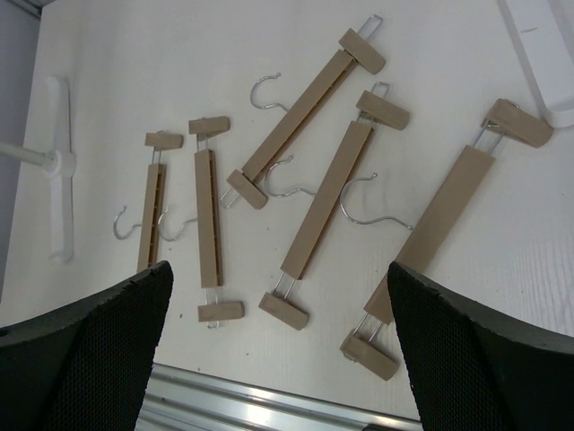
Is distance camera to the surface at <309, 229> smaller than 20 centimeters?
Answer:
no
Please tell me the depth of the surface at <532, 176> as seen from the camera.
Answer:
31.6 centimeters
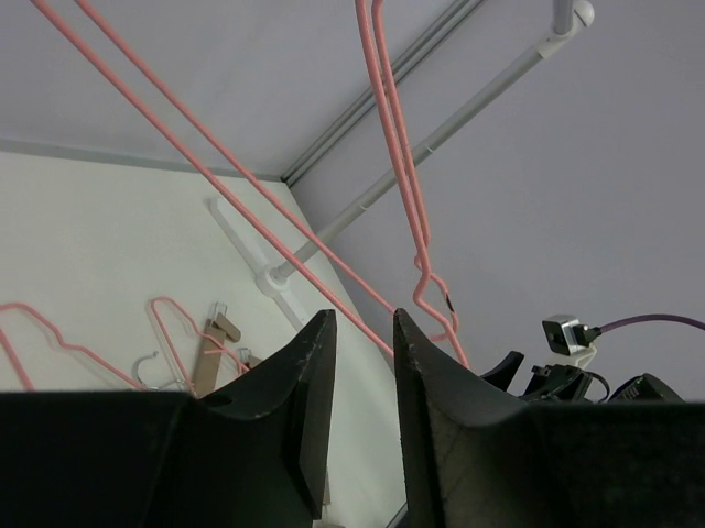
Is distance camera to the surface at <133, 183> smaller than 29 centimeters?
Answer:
no
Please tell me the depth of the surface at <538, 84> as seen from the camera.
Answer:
78.3 centimeters
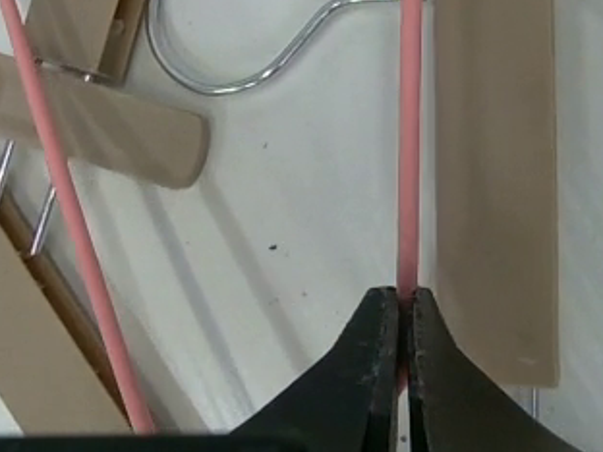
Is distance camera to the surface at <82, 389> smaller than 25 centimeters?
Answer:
yes
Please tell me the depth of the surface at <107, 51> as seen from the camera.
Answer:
19.9 centimeters
